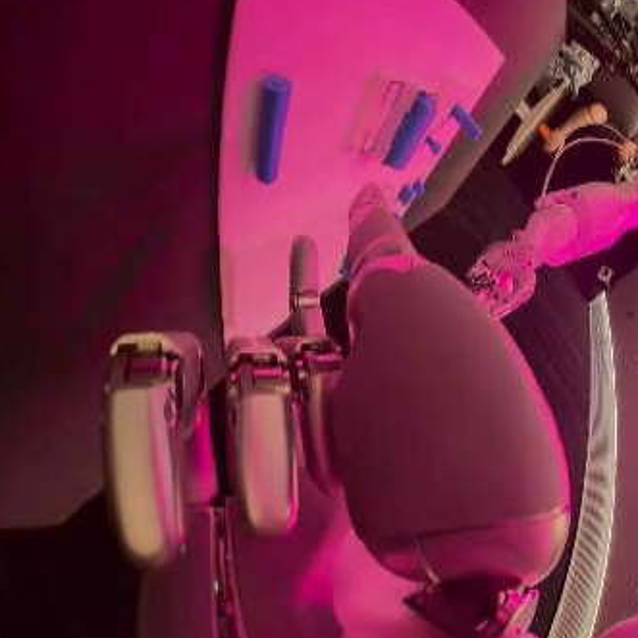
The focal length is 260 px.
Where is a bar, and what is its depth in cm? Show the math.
Position in the image: (270, 126)
Edges: (270, 184), (277, 76)
Size in the image = √((277 - 270)² + (184 - 76)²) = 108 px
Physical size ≈ 4.9 cm
Depth = focal length × physical size / size in the image = 260 × 4.9 / 108 = 11.8 cm
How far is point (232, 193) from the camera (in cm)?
14.4
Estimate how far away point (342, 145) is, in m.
0.196
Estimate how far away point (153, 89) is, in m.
0.071
